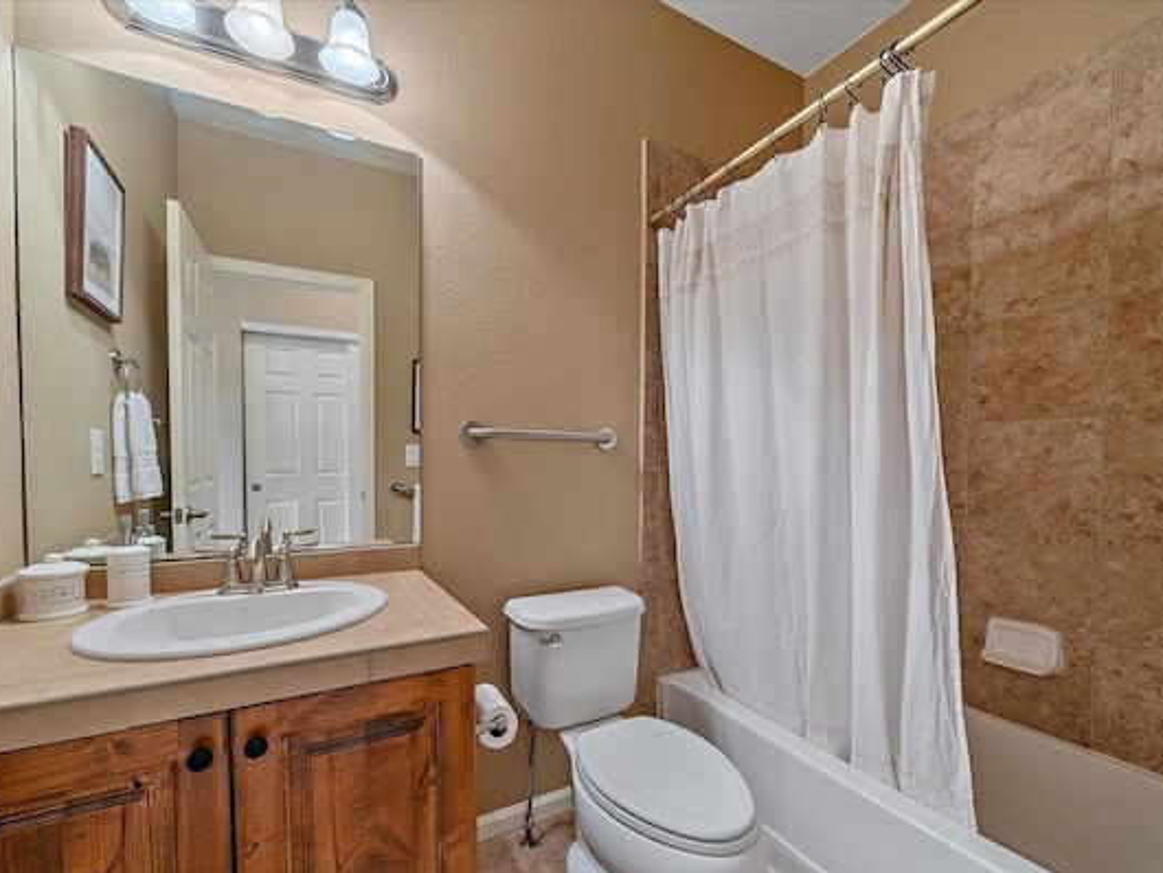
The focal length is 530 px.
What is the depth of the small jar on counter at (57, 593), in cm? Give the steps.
Edges: (16, 590), (86, 590)
Actual size ≈ 13.1 cm
Size in the image = 86 - 16 = 70 px
Distance = focal length × actual size / size in the image = 530 × 13.1 / 70 = 99.2 cm
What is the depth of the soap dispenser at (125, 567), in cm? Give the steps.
Edges: (126, 515), (128, 606)
Actual size ≈ 18.5 cm
Size in the image = √((128 - 126)² + (606 - 515)²) = 91 px
Distance = focal length × actual size / size in the image = 530 × 18.5 / 91 = 107.7 cm
